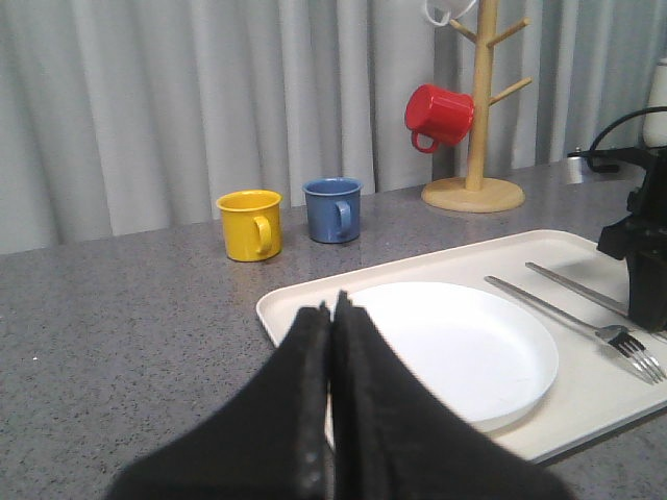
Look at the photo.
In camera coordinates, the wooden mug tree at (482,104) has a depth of 0.735m.
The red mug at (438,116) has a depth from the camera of 0.690m.
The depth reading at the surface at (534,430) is 0.329m.
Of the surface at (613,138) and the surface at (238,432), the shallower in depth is the surface at (238,432).
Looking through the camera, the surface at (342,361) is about 0.099m away.
